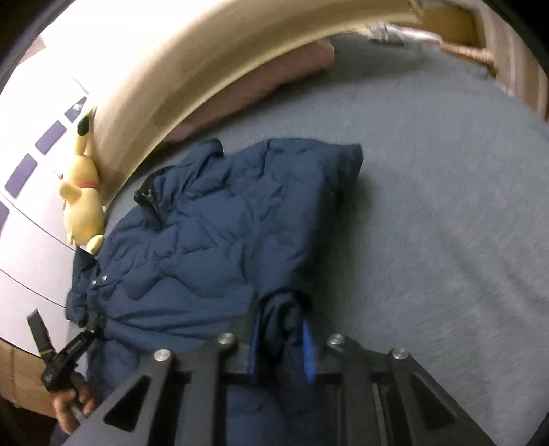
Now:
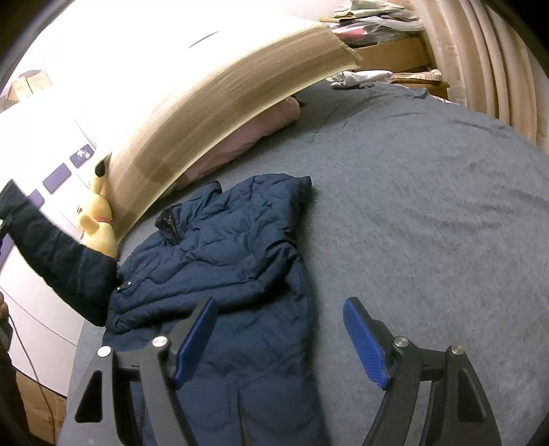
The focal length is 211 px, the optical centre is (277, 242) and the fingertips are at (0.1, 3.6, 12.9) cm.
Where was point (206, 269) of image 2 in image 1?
[183, 295]
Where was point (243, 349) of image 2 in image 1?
out of view
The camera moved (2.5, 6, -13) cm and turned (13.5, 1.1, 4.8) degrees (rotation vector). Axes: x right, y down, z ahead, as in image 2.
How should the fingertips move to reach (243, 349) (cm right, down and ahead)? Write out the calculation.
Match in image 1: out of view, so can't triangulate
Estimated depth ≈ 18.8 cm
Right of the camera ≈ -3.4 cm
Down from the camera ≈ 10.6 cm
Offset = (right, down, depth) - fingertips = (-3.4, 10.6, 18.8) - (0.1, 3.6, 12.9) = (-3.5, 7.0, 5.9) cm
Between the fingers? no
